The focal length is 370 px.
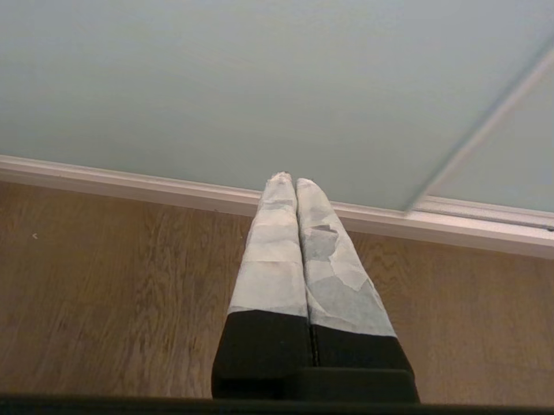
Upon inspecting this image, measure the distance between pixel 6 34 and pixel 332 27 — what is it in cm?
38.2

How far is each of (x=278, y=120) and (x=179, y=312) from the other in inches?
15.31

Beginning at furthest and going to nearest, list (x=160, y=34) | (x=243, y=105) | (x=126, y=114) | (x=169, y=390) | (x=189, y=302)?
(x=189, y=302)
(x=169, y=390)
(x=126, y=114)
(x=243, y=105)
(x=160, y=34)

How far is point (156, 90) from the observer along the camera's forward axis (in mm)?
484

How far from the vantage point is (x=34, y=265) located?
0.677 metres

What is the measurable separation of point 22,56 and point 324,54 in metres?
0.377

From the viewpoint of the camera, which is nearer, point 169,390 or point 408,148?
point 408,148

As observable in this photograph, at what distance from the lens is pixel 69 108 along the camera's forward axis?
53.6cm

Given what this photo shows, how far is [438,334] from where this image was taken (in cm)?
69.7

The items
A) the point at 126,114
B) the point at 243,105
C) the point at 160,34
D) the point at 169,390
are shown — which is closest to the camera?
the point at 160,34

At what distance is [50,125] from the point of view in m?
0.582

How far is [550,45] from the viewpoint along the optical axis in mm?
381

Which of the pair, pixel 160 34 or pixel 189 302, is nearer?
pixel 160 34

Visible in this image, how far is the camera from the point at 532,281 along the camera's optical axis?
0.760 metres

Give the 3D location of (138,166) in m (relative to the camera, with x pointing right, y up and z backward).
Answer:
(-0.255, 0.076, -0.675)

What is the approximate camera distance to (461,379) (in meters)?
0.666

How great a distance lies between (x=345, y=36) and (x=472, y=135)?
0.235m

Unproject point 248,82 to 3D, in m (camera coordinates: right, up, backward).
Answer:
(-0.036, 0.152, -0.455)

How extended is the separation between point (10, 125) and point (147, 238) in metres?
0.301

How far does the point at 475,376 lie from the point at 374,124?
1.628ft

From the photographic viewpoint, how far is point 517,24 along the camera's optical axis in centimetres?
36.3

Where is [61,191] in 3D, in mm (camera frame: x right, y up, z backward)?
(-446, 34, -746)

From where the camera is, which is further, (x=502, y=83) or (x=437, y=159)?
(x=437, y=159)
